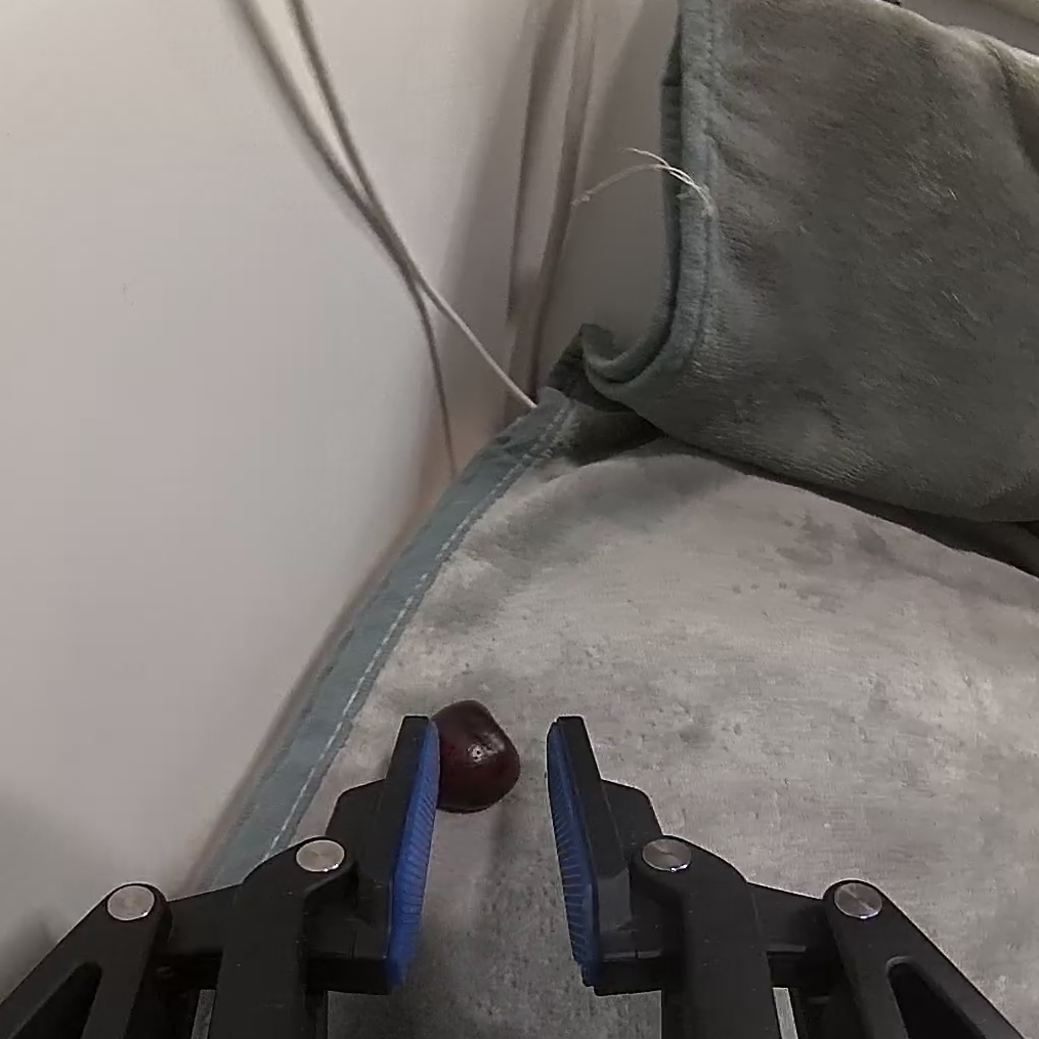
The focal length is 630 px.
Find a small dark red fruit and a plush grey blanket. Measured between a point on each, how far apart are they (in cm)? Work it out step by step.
Small dark red fruit: pixel (480, 764), depth ≈ 12.3 cm
Plush grey blanket: pixel (968, 284), depth ≈ 15.2 cm
Offset in the image plane ≈ 21.4 cm
Depth offset = 15.2 - 12.3 = 2.9 cm
Distance = √(offset in the image plane² + depth offset²) = √(21.4² + 2.9²) = 21.6 cm
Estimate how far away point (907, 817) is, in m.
0.127
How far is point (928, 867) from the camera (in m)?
0.117
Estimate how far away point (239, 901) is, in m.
0.068
